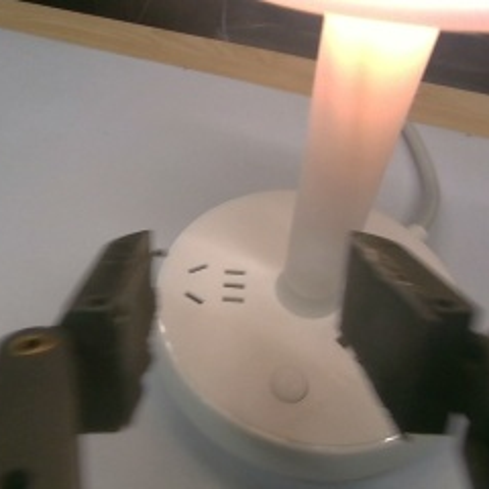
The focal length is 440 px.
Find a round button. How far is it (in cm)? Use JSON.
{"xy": [288, 382], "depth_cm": 14.4}
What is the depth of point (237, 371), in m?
0.147
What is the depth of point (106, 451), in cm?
15.7
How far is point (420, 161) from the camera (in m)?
0.260
